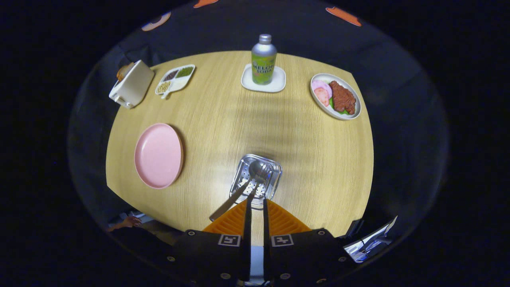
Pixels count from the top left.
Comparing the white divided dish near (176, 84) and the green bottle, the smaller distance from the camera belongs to the green bottle.
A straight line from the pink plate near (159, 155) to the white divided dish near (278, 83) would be 0.434 meters long.
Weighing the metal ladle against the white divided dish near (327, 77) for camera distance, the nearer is the metal ladle.
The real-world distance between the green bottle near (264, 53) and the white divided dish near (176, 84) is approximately 0.327 meters.
